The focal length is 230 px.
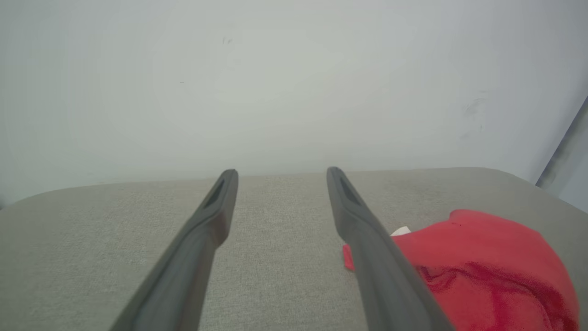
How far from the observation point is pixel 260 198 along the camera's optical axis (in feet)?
1.261

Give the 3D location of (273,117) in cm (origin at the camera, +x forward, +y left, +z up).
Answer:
(59.1, 4.9, 10.6)

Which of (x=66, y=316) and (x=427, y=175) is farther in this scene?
(x=427, y=175)

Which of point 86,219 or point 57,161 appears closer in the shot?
point 86,219

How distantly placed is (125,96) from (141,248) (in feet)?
1.287

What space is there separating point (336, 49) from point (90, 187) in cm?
60.1

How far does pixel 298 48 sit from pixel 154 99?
0.358m

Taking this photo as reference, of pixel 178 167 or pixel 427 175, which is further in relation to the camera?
pixel 178 167

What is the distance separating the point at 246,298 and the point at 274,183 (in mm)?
230

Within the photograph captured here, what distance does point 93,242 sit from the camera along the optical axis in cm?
28.0

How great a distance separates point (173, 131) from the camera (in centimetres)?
56.0

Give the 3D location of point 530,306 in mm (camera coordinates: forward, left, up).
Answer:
(153, -178, -111)

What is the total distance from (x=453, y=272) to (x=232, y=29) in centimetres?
55.5

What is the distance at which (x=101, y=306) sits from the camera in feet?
0.692

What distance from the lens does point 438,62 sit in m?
0.609

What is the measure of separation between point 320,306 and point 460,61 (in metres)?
0.737

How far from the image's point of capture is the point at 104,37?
45.0 cm

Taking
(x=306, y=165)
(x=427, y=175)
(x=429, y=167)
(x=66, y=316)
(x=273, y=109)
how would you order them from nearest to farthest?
(x=66, y=316), (x=427, y=175), (x=273, y=109), (x=306, y=165), (x=429, y=167)

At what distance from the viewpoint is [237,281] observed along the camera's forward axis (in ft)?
0.800

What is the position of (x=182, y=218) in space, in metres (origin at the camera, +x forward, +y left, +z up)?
(0.329, 0.161, -0.089)

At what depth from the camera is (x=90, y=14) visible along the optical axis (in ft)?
1.404

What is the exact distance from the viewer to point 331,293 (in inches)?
9.30

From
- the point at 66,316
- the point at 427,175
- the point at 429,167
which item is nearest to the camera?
the point at 66,316
